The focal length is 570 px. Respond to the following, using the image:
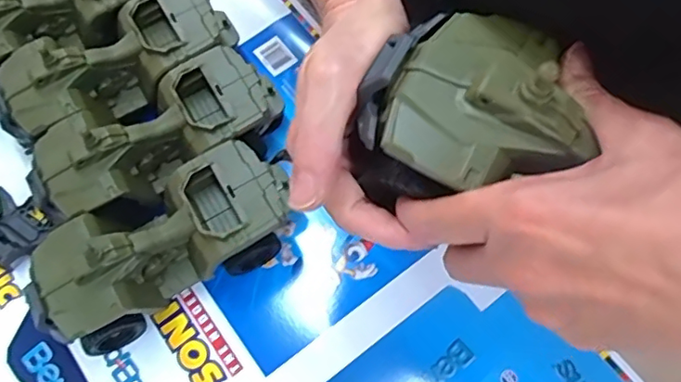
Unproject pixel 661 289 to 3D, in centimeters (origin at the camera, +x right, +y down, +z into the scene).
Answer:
(9.6, 3.0, 17.0)

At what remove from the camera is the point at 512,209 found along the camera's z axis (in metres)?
0.194

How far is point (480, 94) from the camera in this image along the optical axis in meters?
0.211

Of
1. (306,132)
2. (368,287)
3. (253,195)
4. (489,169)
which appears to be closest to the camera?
(489,169)

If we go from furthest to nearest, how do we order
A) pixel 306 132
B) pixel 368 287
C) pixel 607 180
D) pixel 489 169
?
pixel 368 287 > pixel 306 132 > pixel 489 169 > pixel 607 180

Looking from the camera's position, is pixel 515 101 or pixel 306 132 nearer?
pixel 515 101

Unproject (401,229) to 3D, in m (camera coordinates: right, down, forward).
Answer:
(0.026, 0.017, 0.247)

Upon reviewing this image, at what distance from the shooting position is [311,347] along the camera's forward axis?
424 mm

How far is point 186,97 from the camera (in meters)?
0.457

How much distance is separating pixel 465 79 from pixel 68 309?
29.9cm

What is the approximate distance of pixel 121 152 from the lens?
41.1 centimetres

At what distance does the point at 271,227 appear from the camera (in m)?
0.393

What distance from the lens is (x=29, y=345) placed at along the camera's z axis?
0.428m

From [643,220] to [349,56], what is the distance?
0.128 metres

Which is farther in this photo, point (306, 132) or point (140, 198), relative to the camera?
point (140, 198)

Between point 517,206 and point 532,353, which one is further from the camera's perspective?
point 532,353

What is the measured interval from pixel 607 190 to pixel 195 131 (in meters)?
0.314

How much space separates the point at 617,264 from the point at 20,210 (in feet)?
1.465

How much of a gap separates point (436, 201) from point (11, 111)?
14.12 inches

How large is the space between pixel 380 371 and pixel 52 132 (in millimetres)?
302

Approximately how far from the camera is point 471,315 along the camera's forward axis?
436 mm

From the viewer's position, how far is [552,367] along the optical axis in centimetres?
42.0

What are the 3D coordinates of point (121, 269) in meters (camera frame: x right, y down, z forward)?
(-0.146, 0.052, 0.378)
